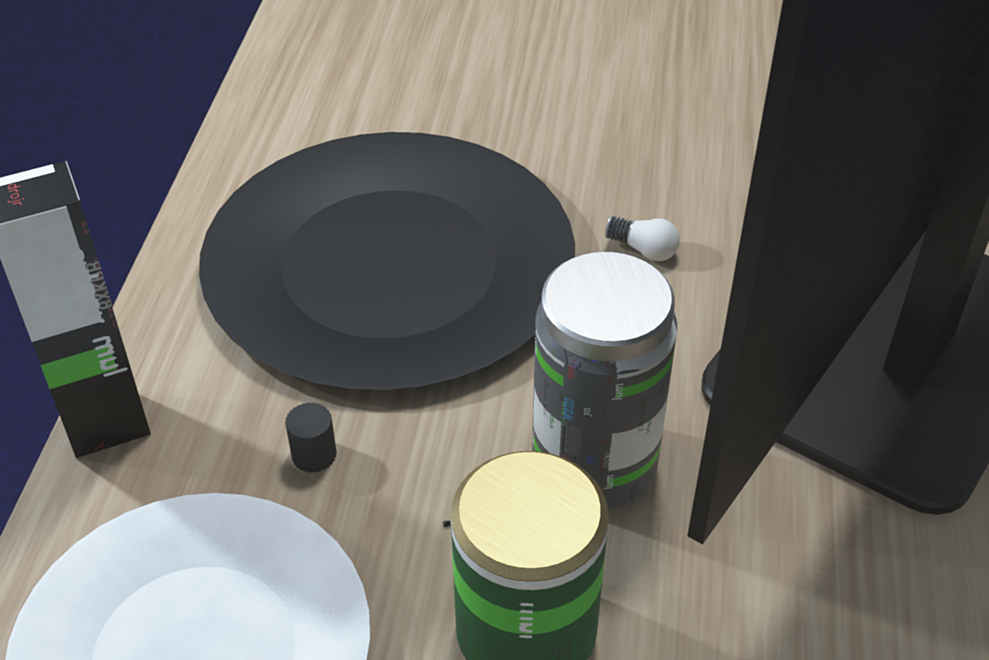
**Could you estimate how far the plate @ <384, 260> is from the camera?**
The plate @ <384, 260> sits about 0.886 m away.

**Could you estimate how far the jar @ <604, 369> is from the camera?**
The jar @ <604, 369> sits about 0.661 m away.

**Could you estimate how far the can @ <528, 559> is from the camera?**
The can @ <528, 559> sits about 0.596 m away.

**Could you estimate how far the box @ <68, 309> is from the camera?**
The box @ <68, 309> sits about 0.697 m away.

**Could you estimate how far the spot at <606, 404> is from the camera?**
The spot at <606, 404> sits about 0.677 m away.

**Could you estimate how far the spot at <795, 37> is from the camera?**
The spot at <795, 37> sits about 0.398 m away.

